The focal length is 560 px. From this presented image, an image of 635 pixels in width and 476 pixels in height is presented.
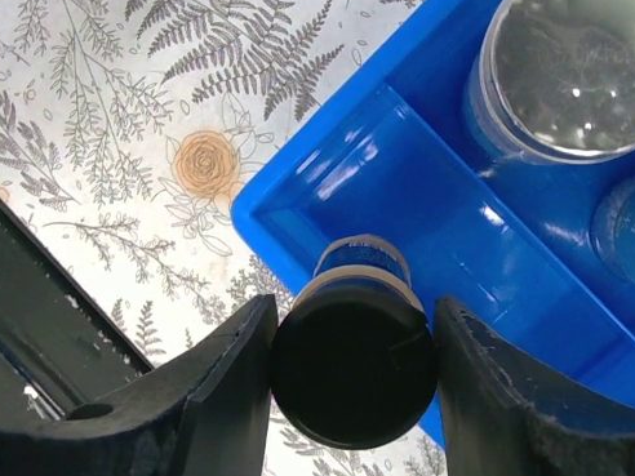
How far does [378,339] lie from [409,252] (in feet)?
0.607

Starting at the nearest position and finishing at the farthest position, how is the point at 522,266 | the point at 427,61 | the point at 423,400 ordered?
1. the point at 423,400
2. the point at 427,61
3. the point at 522,266

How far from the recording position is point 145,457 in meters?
0.059

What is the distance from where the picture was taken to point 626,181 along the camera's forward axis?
10.60 inches

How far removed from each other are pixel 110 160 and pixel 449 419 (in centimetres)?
29.1

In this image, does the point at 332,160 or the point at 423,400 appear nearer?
the point at 423,400

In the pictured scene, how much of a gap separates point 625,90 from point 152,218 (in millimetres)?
274

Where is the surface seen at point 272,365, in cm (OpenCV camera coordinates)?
(-1.0, 3.0, 13.4)

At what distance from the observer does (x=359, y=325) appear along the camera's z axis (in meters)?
0.131

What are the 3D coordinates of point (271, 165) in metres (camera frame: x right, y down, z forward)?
(-0.019, -0.031, 0.240)

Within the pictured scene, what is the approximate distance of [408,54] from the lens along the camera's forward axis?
225mm

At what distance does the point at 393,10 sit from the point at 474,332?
24.4cm

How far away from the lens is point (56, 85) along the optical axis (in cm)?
35.1

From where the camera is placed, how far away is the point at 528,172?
29.3 cm

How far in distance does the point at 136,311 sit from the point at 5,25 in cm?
19.4

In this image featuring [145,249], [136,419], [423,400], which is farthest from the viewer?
[145,249]

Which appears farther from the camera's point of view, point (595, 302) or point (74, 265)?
point (74, 265)

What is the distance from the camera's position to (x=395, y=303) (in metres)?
0.131

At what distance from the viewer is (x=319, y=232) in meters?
0.313

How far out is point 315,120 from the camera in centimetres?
23.4

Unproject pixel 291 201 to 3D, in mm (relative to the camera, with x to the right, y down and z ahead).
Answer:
(-13, -19, 296)

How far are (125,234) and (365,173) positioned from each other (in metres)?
0.153

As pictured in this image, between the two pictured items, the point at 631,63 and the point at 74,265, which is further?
the point at 74,265
